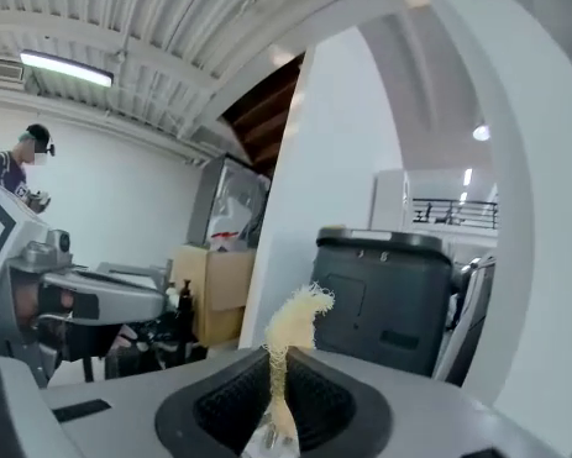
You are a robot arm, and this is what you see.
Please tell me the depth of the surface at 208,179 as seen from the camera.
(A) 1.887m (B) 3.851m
A
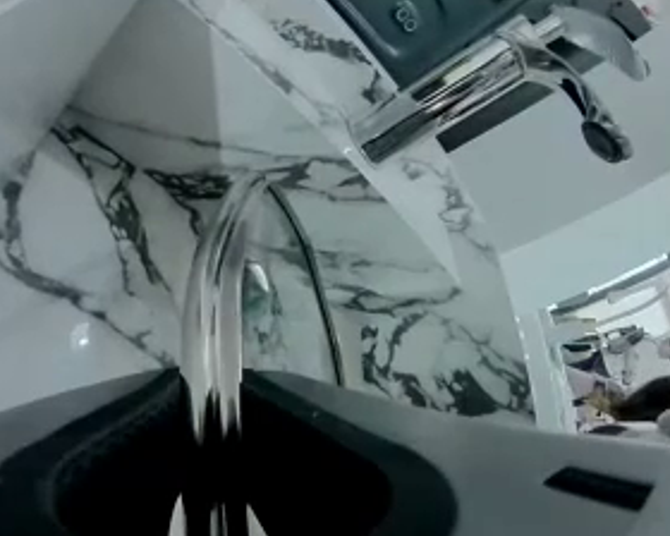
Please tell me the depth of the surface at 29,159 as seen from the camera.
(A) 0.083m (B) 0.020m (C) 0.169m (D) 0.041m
C
